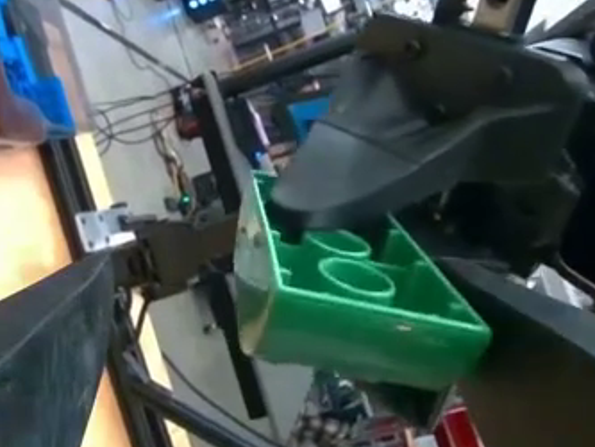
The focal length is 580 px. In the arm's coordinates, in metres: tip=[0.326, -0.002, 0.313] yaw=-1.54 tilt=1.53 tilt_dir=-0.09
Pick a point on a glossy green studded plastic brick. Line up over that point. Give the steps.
Glossy green studded plastic brick: at (356, 292)
Where the gripper would land: (268, 291)
Gap right in the picture ≈ -0.008 m, after correcting for the viewing angle (in raw pixels, the point is right of the landing spot)
Gap up in the picture ≈ -0.017 m
Picture right, in the arm's axes = (cos(yaw), sin(yaw)) = (cos(-1.54), sin(-1.54)) = (0.031, -1.000)
Picture up, in the arm's axes = (-sin(yaw), cos(yaw)) = (1.000, 0.031)
Move = gap right × picture right + gap up × picture up = -0.008 × (0.031, -1.000) + (-0.017) × (1.000, 0.031) = (-0.017, 0.007) m
New position = tip + move = (0.326, -0.002) + (-0.017, 0.007) = (0.309, 0.005) m
Length of the move = √((-0.017)² + 0.007²) = 0.018 m
Lined up before the move (within 0.02 m)? 0.018 < 0.02, so yes
